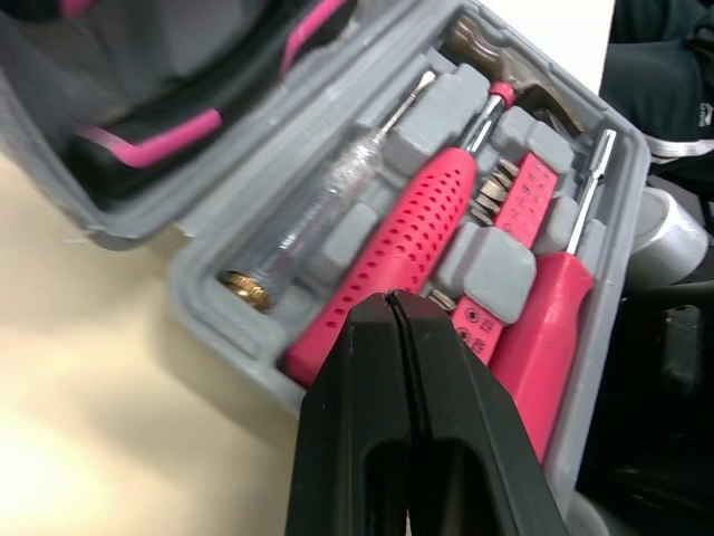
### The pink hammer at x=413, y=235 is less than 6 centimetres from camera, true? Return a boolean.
false

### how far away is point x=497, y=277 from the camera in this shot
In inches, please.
around 5.2 inches

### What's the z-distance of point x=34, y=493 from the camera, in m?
around 0.092 metres

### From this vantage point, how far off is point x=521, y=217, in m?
around 0.151 metres

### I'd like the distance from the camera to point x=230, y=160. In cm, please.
around 12.1 centimetres

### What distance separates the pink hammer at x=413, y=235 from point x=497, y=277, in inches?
around 1.1 inches

